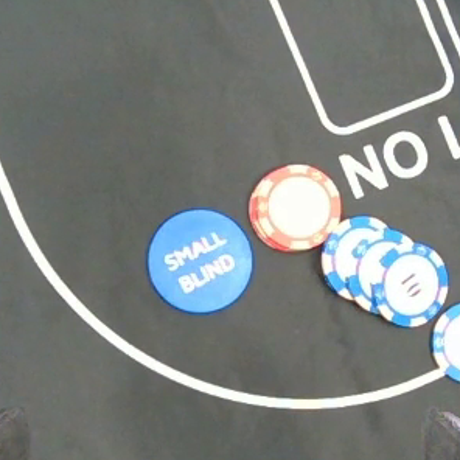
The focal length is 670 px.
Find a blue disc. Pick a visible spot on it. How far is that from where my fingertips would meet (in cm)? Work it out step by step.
Where the fingertips would meet: at (224, 425), depth ≈ 14.8 cm
Blue disc: at (202, 258), depth ≈ 31.2 cm
Forward = object depth - fingertip depth = 31.2 - 14.8 = 16.4 cm
Right of the fingertips ≈ -1.9 cm
Down from the fingertips ≈ -5.1 cm
Total distance = √(forward² + right² + down²) = √(16.4² + (-1.9)² + (-5.1)²) = 17.3 cm
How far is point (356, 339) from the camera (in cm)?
32.1
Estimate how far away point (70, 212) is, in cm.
31.1
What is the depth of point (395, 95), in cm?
32.8
